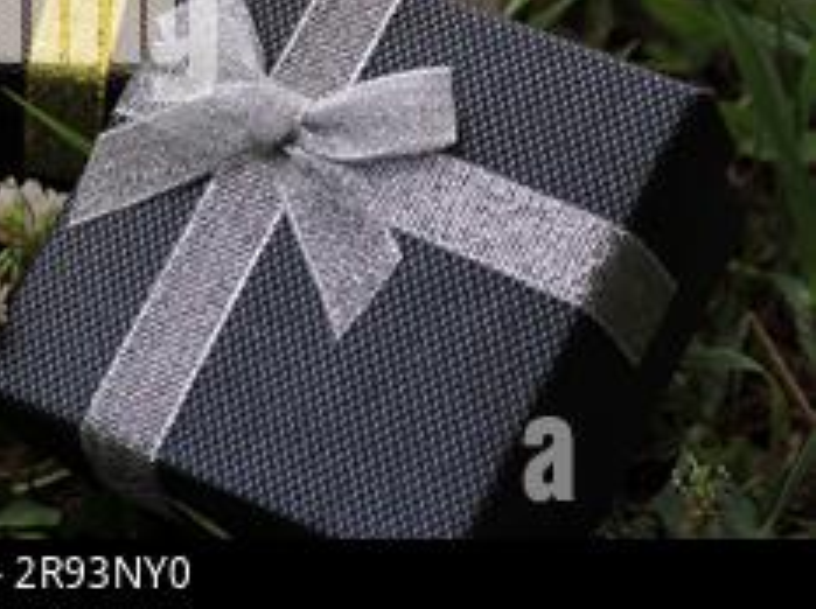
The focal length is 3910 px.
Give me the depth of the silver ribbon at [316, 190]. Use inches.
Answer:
22.8 in
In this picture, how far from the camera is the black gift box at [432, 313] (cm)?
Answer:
56.4 cm
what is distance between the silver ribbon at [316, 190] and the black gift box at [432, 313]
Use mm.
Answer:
28 mm
